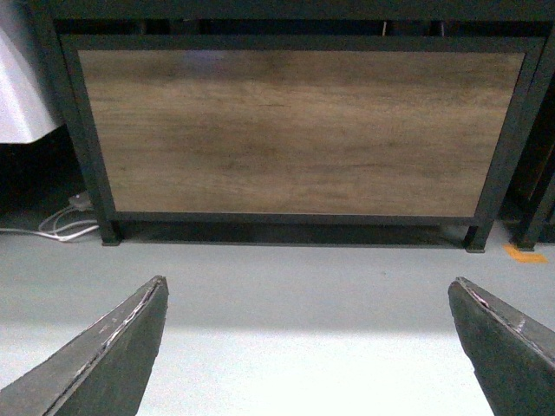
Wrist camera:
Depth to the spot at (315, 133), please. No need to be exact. The depth is 0.78 m.
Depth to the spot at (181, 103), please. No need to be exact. The depth is 0.75 m.
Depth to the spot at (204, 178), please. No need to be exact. The depth is 0.85 m.
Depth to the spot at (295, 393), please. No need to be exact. The depth is 0.62 m.
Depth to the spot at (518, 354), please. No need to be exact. The depth is 0.07 m.
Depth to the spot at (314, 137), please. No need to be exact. The depth is 0.79 m.
